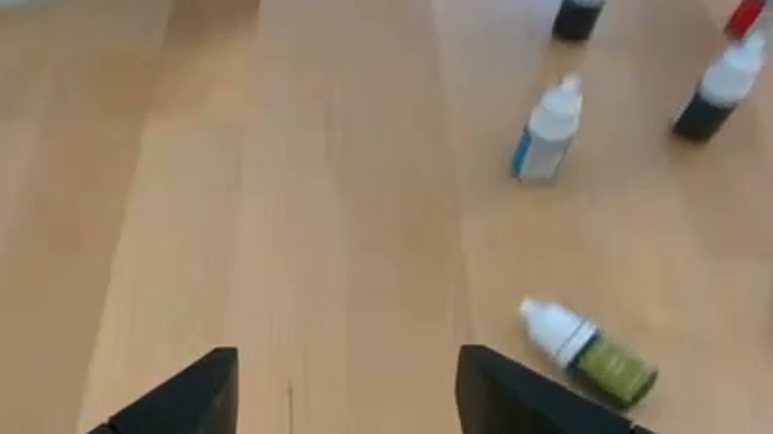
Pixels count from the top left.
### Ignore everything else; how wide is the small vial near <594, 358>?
19mm

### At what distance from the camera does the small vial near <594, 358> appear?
215mm

